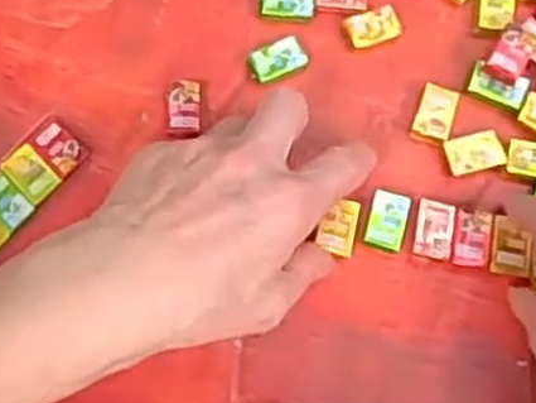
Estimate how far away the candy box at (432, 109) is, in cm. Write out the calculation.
Edges: (443, 86), (427, 141)
Physical size ≈ 2.7 cm
Size in the image = √((443 - 427)² + (141 - 86)²) = 57 px
Focal length ≈ 880 px
Depth = focal length × physical size / size in the image = 880 × 2.7 / 57 = 41.7 cm
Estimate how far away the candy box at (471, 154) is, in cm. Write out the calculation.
Edges: (445, 159), (503, 146)
Physical size ≈ 2.8 cm
Size in the image = √((503 - 445)² + (159 - 146)²) = 59 px
Depth = focal length × physical size / size in the image = 880 × 2.8 / 59 = 41.8 cm
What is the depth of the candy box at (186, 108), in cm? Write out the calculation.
Edges: (184, 79), (184, 136)
Physical size ≈ 2.7 cm
Size in the image = 136 - 79 = 57 px
Depth = focal length × physical size / size in the image = 880 × 2.7 / 57 = 41.7 cm
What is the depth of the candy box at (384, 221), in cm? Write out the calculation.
Edges: (394, 192), (379, 250)
Physical size ≈ 2.7 cm
Size in the image = √((394 - 379)² + (250 - 192)²) = 60 px
Depth = focal length × physical size / size in the image = 880 × 2.7 / 60 = 39.6 cm
